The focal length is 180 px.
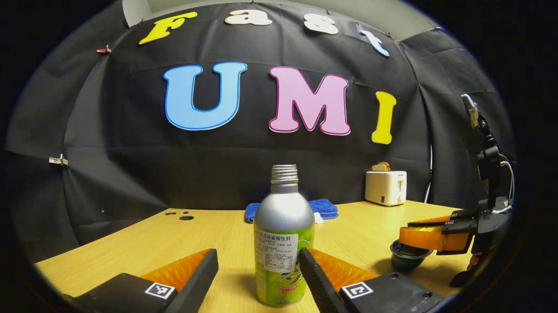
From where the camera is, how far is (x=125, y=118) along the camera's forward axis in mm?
497

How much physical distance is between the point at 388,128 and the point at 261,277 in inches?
35.91

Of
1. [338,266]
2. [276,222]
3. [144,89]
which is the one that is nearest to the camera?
[338,266]

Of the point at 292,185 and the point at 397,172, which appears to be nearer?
the point at 292,185

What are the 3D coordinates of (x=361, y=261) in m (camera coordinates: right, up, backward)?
(0.178, -0.234, -0.259)

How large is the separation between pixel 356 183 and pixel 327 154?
229 mm

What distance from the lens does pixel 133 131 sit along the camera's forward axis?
511 mm

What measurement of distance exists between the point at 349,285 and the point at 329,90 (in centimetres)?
74.6

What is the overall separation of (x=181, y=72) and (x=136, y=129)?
0.32 m

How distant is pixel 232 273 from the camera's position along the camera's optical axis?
23.0 centimetres

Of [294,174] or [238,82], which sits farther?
[238,82]

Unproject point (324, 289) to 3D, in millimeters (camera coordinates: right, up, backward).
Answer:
(32, -92, -74)

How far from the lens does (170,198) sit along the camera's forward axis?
0.57m

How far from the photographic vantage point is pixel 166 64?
20.70 inches

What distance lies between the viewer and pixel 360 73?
707mm

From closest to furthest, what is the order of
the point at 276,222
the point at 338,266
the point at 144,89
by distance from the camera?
the point at 338,266 < the point at 276,222 < the point at 144,89

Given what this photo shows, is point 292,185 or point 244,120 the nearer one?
point 292,185

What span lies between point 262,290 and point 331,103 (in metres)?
0.73

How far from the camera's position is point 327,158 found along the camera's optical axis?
27.51 inches

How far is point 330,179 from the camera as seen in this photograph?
71.0cm

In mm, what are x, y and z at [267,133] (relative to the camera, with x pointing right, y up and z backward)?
(-42, 98, -627)

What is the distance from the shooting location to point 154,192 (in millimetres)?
547

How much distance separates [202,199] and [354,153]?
68.5cm
